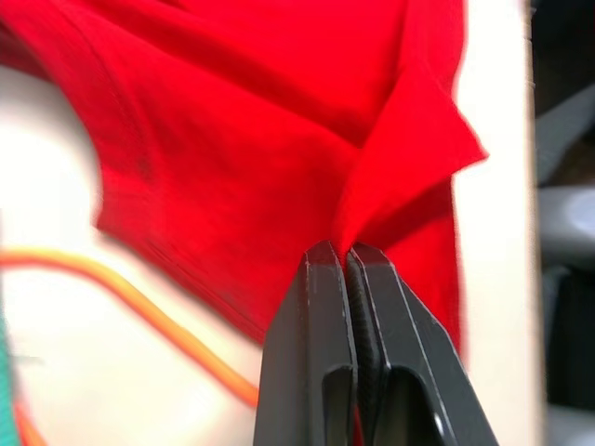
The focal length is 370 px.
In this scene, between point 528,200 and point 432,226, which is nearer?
point 432,226

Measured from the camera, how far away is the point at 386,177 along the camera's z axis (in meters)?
0.101

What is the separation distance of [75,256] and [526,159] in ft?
0.674

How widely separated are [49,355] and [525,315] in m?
0.162

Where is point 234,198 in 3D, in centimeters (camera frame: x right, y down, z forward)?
(-2.1, -0.8, 12.5)

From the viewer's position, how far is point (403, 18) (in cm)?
17.6

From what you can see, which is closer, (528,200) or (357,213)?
(357,213)

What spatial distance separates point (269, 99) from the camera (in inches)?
5.52

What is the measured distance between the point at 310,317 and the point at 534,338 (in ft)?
0.371

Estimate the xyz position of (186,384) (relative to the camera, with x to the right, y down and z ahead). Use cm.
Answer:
(-3.4, 4.9, 11.0)

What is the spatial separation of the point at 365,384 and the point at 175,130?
0.105 metres

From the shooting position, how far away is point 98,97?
0.425ft

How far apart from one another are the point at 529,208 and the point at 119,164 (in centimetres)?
17.3

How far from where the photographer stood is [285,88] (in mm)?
142

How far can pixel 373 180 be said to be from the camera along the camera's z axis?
10.0 centimetres

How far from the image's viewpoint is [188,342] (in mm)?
114

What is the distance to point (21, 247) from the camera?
118 millimetres

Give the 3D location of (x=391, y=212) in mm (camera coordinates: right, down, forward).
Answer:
(25, -3, 97)

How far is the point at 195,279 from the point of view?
0.114 meters

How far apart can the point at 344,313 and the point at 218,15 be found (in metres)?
0.147
